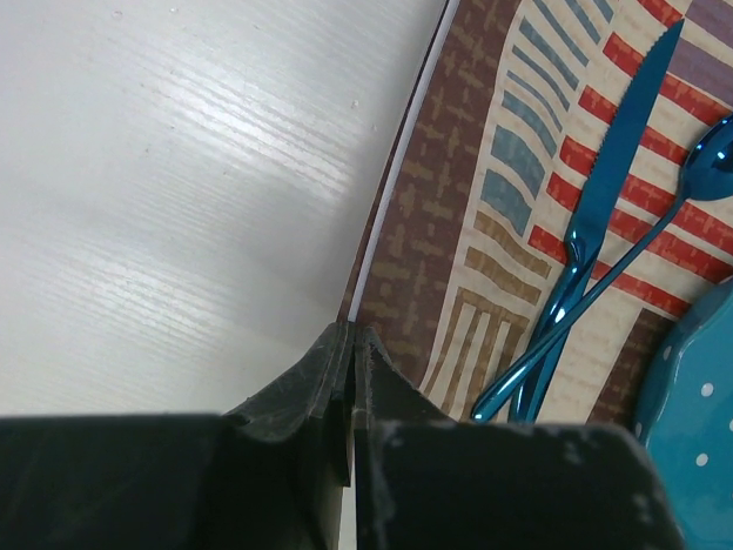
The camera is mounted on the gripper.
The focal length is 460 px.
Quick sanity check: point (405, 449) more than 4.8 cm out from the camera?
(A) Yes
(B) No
(B)
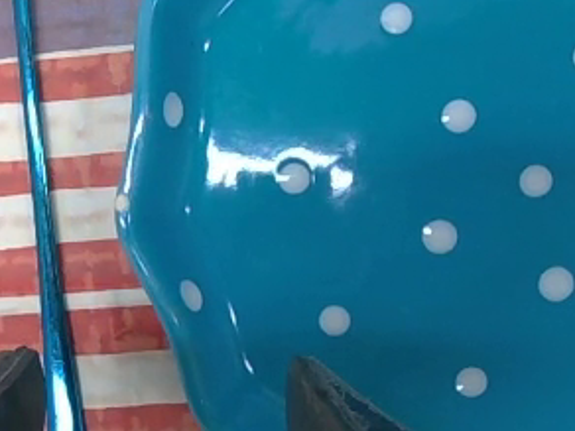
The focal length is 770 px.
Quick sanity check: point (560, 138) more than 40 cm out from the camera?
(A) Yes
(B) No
(B)
